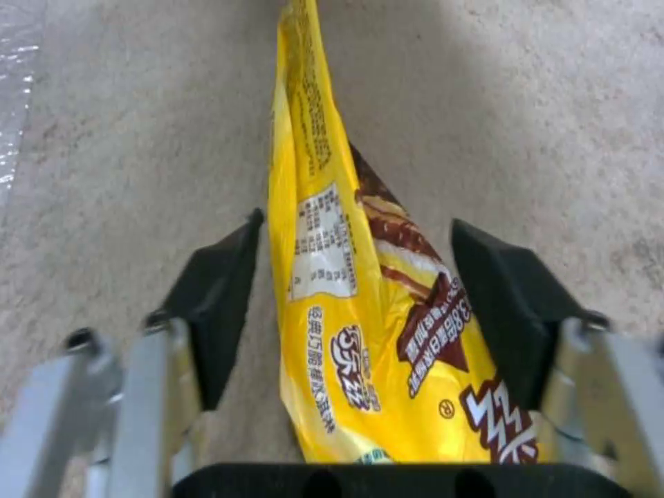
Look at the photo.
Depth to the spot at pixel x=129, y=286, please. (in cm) 14.7
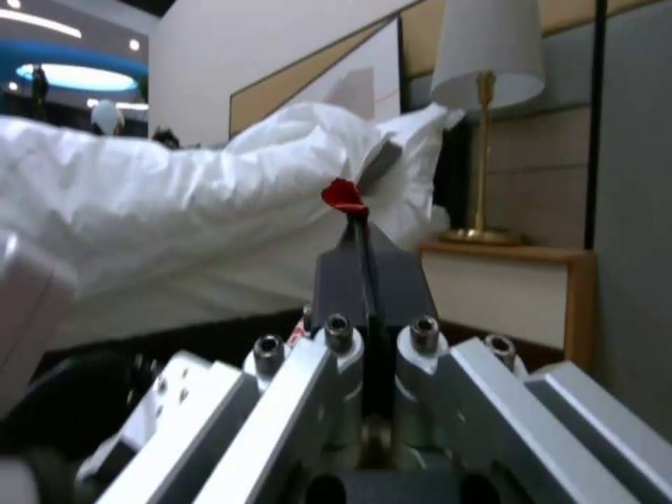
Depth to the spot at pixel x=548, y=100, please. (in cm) 102.1
